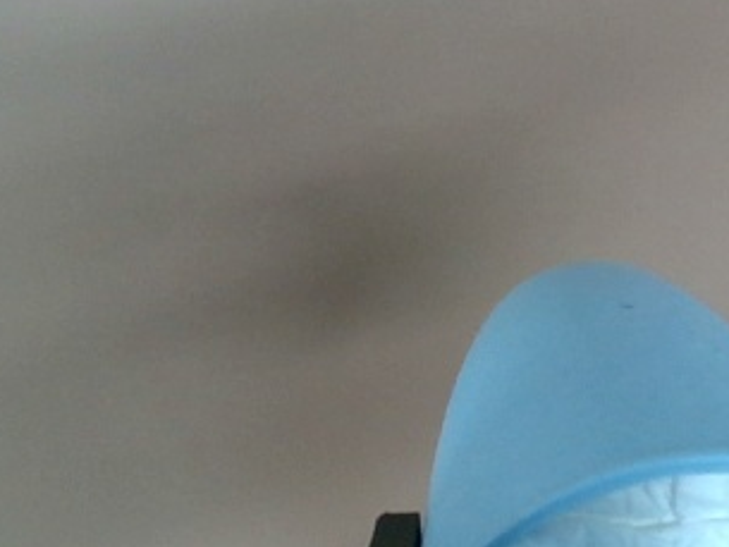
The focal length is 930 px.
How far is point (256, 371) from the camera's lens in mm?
535

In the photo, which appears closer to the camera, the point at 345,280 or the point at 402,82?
the point at 402,82

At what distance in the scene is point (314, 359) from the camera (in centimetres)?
53.4

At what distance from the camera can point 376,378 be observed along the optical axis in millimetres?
542

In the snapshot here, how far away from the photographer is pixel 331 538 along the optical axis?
0.590 meters

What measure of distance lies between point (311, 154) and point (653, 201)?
0.632ft

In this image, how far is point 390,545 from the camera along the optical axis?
0.152 metres

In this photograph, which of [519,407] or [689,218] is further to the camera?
[689,218]

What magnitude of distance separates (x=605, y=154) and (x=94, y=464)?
0.336 metres

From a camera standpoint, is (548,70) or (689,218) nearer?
(548,70)

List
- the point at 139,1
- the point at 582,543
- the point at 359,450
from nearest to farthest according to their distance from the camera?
the point at 582,543 → the point at 139,1 → the point at 359,450

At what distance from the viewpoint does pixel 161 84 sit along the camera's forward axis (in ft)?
1.513

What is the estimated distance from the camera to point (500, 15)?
0.456 m

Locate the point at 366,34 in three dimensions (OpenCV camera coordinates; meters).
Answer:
(0.002, -0.118, 0.456)

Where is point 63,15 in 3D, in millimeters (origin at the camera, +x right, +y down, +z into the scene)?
(-138, -121, 444)

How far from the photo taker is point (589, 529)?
0.593ft

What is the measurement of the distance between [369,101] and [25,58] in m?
0.163

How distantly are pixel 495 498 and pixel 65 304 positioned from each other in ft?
1.361

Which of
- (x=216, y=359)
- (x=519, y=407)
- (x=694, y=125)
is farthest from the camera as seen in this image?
(x=216, y=359)

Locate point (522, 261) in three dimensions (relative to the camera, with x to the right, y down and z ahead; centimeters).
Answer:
(8.9, -0.7, 51.7)

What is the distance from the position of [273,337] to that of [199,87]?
14.5cm

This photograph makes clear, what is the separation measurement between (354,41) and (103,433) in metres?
0.261

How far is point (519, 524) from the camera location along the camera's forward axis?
12.1 cm
